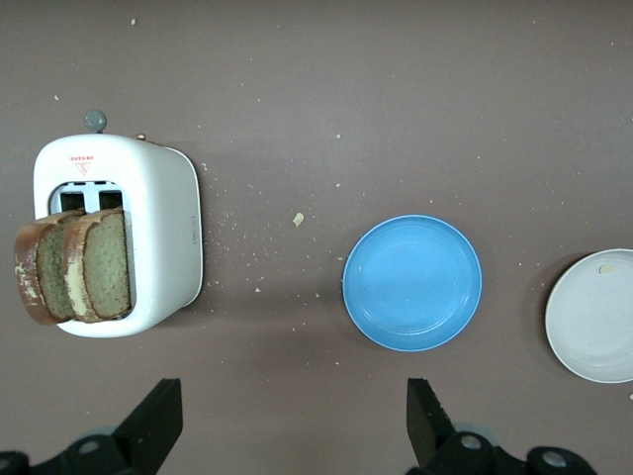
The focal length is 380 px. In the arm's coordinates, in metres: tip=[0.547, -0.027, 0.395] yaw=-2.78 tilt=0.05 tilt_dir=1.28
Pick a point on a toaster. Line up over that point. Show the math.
Toaster: pixel (93, 172)
Where the gripper would land: (321, 249)
Error right in the image ≈ -0.231 m
Error up in the image ≈ 0.109 m
Image right, in the arm's axes = (cos(yaw), sin(yaw)) = (cos(-2.78), sin(-2.78)) = (-0.935, -0.354)
Image up, in the arm's axes = (-sin(yaw), cos(yaw)) = (0.354, -0.935)
Move = error right × image right + error up × image up = -0.231 × (-0.935, -0.354) + 0.109 × (0.354, -0.935) = (0.255, -0.020) m
Goal = tip + move = (0.547, -0.027) + (0.255, -0.020) = (0.802, -0.047) m
Length of the move = √(0.255² + (-0.020)²) = 0.256 m
Already lined up (within 0.02 m)? 0.256 ≥ 0.02, so no
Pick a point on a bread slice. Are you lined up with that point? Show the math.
Bread slice: pixel (41, 237)
Where the gripper would land: (321, 249)
Error right in the image ≈ -0.246 m
Error up in the image ≈ 0.048 m
Image right, in the arm's axes = (cos(yaw), sin(yaw)) = (cos(-2.78), sin(-2.78)) = (-0.935, -0.354)
Image up, in the arm's axes = (-sin(yaw), cos(yaw)) = (0.354, -0.935)
Move = error right × image right + error up × image up = -0.246 × (-0.935, -0.354) + 0.048 × (0.354, -0.935) = (0.247, 0.042) m
Goal = tip + move = (0.547, -0.027) + (0.247, 0.042) = (0.794, 0.015) m
Length of the move = √(0.247² + 0.042²) = 0.251 m
Lined up (within 0.02 m)? 0.251 ≥ 0.02, so no
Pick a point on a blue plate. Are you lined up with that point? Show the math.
Blue plate: pixel (411, 277)
Where the gripper would land: (321, 249)
Error right in the image ≈ 0.133 m
Error up in the image ≈ -0.045 m
Image right, in the arm's axes = (cos(yaw), sin(yaw)) = (cos(-2.78), sin(-2.78)) = (-0.935, -0.354)
Image up, in the arm's axes = (-sin(yaw), cos(yaw)) = (0.354, -0.935)
Move = error right × image right + error up × image up = 0.133 × (-0.935, -0.354) + (-0.045) × (0.354, -0.935) = (-0.140, -0.005) m
Goal = tip + move = (0.547, -0.027) + (-0.140, -0.005) = (0.407, -0.032) m
Length of the move = √((-0.140)² + (-0.005)²) = 0.140 m
Lined up (within 0.02 m)? 0.140 ≥ 0.02, so no
